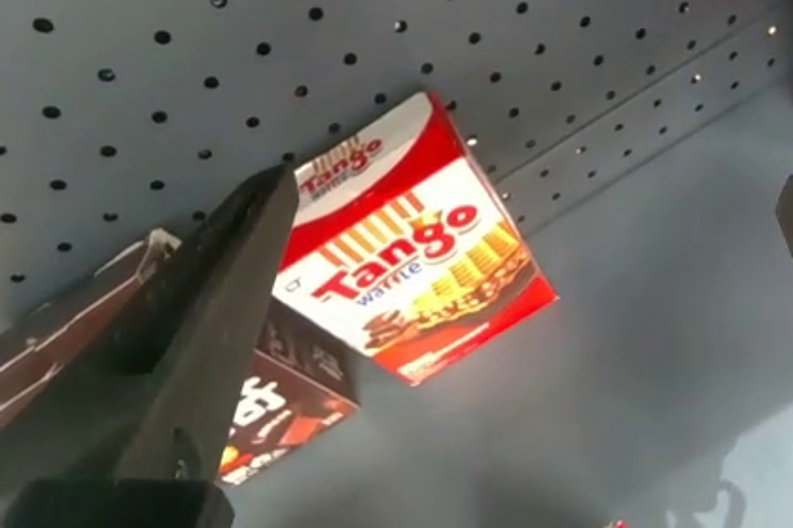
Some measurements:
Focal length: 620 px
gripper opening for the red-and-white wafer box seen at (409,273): 0.10 m
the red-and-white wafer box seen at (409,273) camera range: 0.28 m
